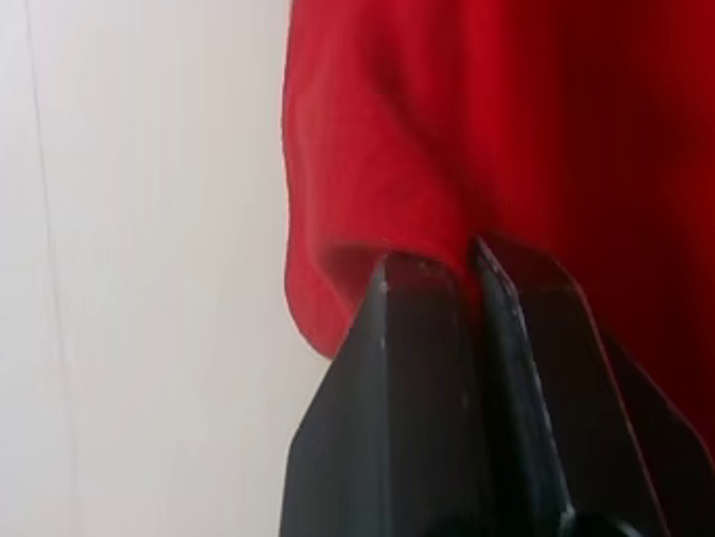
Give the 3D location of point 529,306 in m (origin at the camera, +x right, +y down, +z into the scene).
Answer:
(0.015, 0.003, 0.071)

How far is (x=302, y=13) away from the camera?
130 mm

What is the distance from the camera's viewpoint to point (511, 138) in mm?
97

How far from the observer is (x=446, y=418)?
6.2cm

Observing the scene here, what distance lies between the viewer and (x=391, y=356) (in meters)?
0.07

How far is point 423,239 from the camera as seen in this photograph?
9.4cm

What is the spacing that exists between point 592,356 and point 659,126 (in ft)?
0.15

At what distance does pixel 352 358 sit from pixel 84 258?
8.80 inches

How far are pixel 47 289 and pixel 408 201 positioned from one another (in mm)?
233

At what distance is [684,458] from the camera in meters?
0.06

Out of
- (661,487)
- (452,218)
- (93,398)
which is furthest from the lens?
(93,398)

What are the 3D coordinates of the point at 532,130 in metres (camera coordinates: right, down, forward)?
(0.021, -0.017, 0.097)

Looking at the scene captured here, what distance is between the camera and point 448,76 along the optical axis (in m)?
0.10

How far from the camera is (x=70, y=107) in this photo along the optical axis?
294 millimetres

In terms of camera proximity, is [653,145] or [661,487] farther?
[653,145]

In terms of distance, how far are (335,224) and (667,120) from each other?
43 mm

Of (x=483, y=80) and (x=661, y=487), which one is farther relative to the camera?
(x=483, y=80)

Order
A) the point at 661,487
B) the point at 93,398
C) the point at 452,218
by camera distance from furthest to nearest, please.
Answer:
the point at 93,398
the point at 452,218
the point at 661,487

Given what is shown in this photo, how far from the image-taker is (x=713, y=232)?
96 millimetres

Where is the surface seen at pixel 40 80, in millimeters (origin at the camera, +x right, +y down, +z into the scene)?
(-124, -74, 316)

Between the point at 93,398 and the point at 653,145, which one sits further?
the point at 93,398

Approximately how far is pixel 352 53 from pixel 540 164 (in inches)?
1.23
